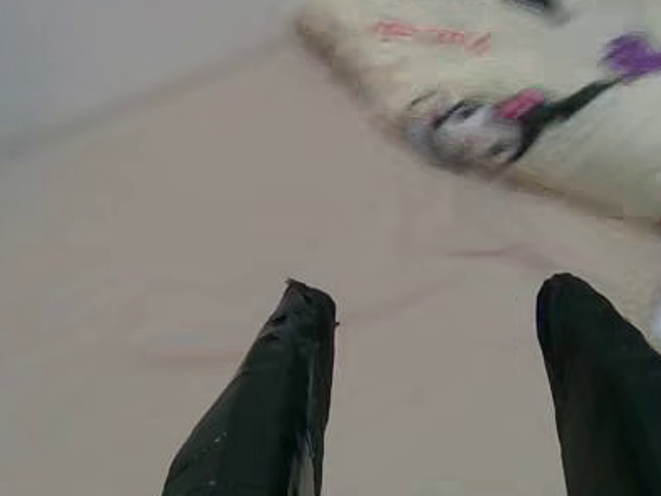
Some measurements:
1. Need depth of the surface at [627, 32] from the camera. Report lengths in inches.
Approx. 31.4 in.
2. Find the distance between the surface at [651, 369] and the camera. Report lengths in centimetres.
Approx. 7.7 cm.
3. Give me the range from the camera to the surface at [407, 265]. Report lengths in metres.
Approx. 0.657 m.
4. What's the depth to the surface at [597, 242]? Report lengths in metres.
Approx. 0.634 m.
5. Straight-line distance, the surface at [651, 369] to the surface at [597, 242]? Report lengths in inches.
Approx. 23.5 in.
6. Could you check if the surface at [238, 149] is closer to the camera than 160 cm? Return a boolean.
True
